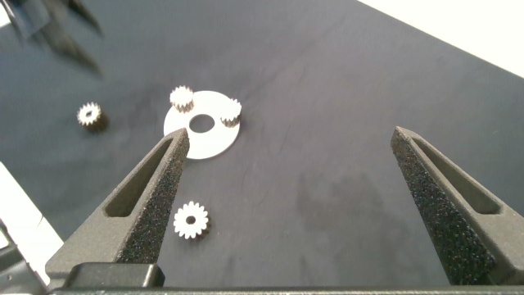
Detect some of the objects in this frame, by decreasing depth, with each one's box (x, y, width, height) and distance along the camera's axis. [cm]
1. small metal gear: [77, 102, 30, 29]; 49.3 cm
2. small metal gear: [169, 86, 24, 27]; 48.7 cm
3. white round plate: [164, 91, 76, 69]; 47.5 cm
4. small metal gear: [220, 99, 22, 28]; 46.6 cm
5. small metal gear: [174, 202, 35, 37]; 41.1 cm

